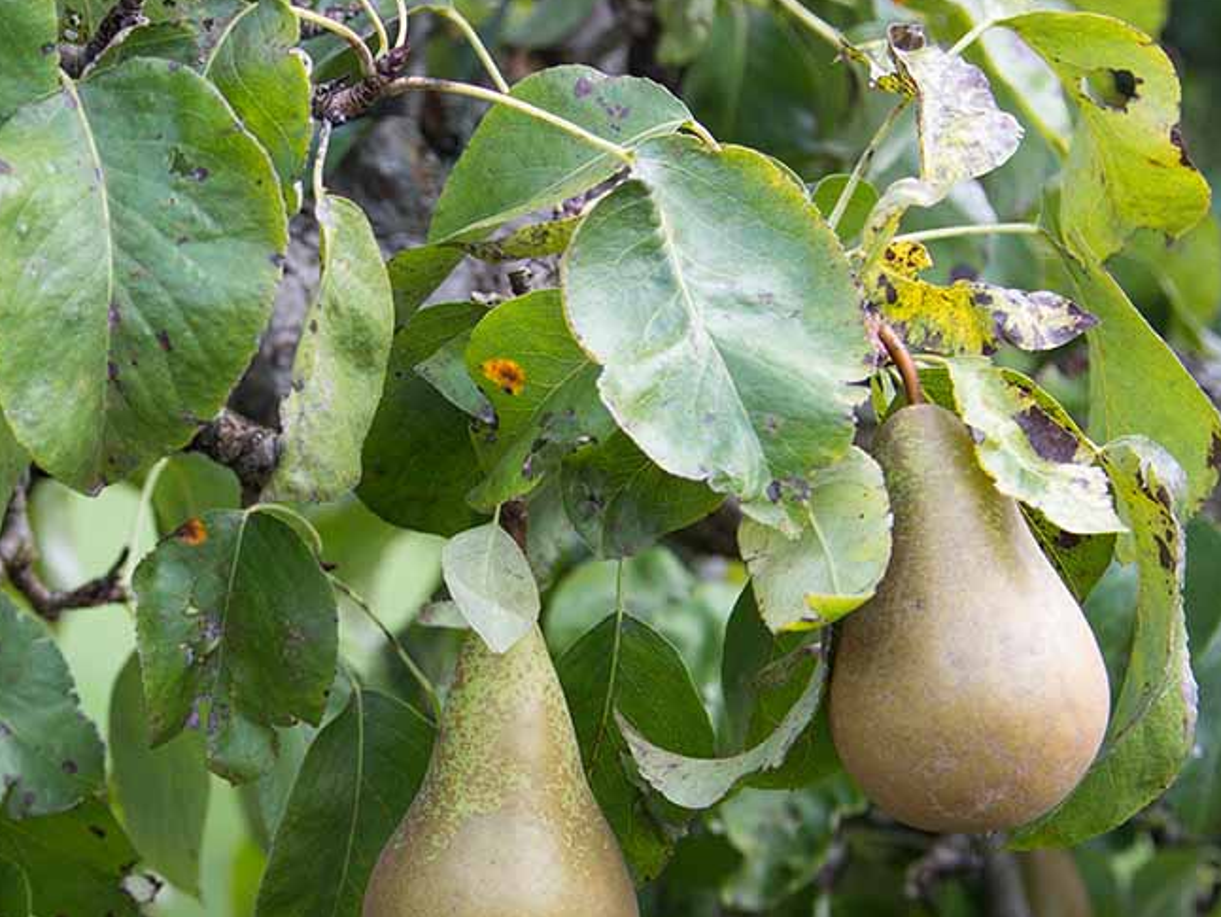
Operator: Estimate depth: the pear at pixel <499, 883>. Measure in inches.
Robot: 34.7
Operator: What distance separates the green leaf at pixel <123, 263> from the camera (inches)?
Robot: 33.2
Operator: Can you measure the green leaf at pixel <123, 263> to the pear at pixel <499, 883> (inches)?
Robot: 6.9
